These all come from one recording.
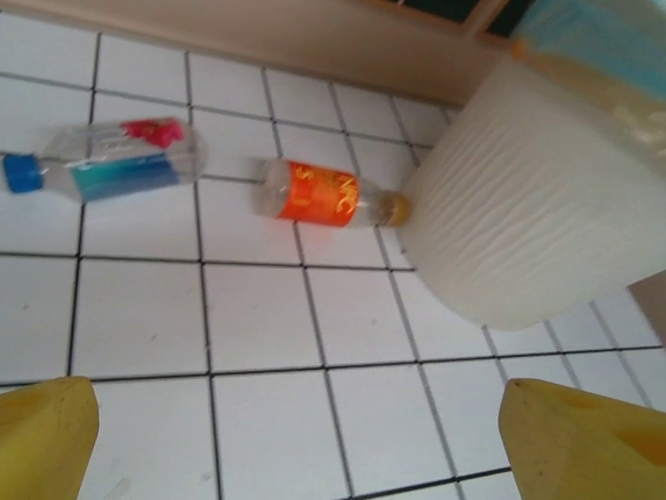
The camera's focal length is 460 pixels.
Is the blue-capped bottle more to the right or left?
left
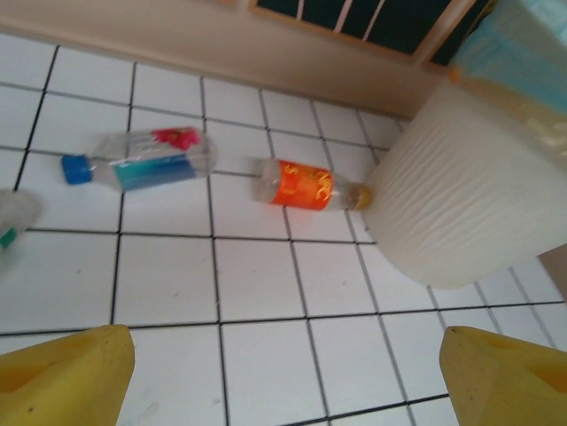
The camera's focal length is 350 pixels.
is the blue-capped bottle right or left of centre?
left
